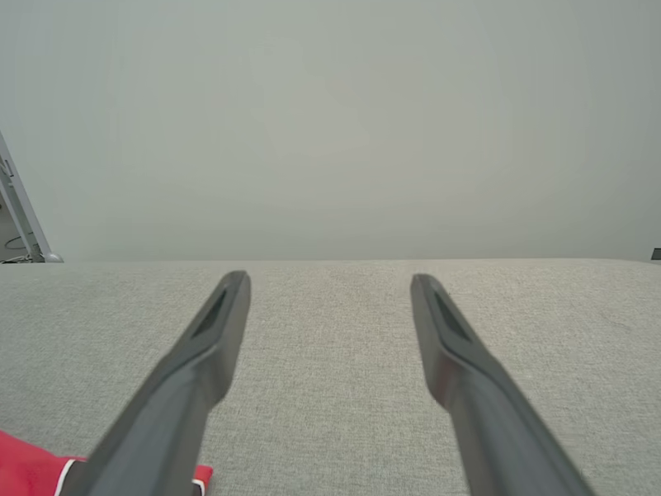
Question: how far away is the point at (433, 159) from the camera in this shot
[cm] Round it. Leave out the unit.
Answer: 61

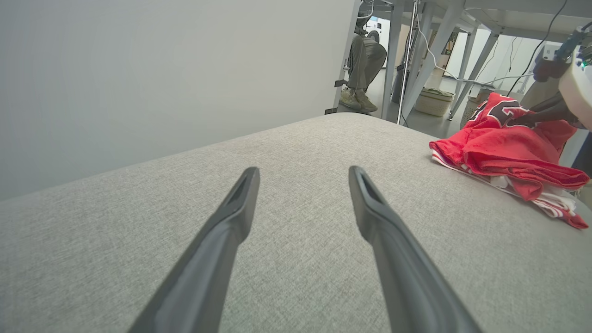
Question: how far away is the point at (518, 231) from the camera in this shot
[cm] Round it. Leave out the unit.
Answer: 23

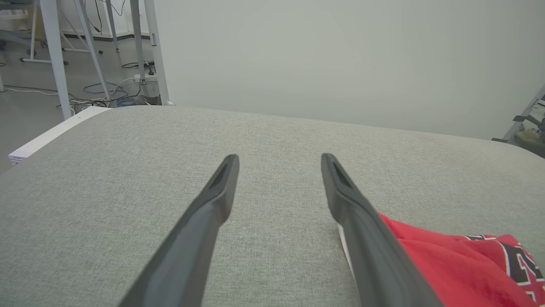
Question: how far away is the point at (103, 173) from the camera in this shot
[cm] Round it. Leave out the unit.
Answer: 26

